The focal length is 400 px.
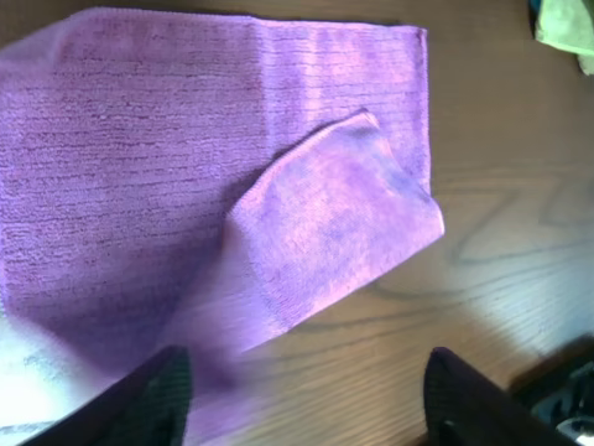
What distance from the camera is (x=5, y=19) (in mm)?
196

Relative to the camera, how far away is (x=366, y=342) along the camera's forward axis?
31.4cm

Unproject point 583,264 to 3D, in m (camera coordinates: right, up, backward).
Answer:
(0.331, -0.048, -0.455)

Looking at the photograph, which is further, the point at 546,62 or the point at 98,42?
the point at 546,62

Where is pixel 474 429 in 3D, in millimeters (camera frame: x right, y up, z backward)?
(31, -36, -68)

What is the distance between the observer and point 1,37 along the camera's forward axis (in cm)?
19.6

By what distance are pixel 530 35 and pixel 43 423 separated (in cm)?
49.2

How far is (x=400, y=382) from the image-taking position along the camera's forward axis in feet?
1.09

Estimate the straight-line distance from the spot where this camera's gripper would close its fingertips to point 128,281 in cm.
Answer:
16.6

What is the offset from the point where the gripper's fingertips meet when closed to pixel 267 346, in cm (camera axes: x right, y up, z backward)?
(-2.0, -5.0, -17.9)

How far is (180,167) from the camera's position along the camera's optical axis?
0.787 feet

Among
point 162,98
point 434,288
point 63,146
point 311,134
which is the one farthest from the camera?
point 434,288

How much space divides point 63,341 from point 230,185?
12.7 cm

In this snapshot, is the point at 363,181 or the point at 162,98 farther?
the point at 363,181

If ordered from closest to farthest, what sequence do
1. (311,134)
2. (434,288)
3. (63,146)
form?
1. (63,146)
2. (311,134)
3. (434,288)

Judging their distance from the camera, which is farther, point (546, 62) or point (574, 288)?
point (574, 288)

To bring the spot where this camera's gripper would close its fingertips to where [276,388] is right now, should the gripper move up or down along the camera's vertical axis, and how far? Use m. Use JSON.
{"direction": "down", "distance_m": 0.081}

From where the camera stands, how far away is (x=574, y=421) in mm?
414

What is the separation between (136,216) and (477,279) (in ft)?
0.98

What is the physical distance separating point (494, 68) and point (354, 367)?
292 mm

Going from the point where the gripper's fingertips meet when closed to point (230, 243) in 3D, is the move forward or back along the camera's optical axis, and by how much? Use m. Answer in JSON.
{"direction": "forward", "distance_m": 0.161}

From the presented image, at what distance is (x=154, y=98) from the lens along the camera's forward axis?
0.23 metres

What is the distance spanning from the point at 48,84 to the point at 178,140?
69mm

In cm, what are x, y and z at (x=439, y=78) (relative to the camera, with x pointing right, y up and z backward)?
(11.9, 12.0, -33.2)

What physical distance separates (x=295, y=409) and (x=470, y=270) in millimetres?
200

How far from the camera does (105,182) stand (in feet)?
0.73

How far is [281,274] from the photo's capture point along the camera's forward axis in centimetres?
26.8
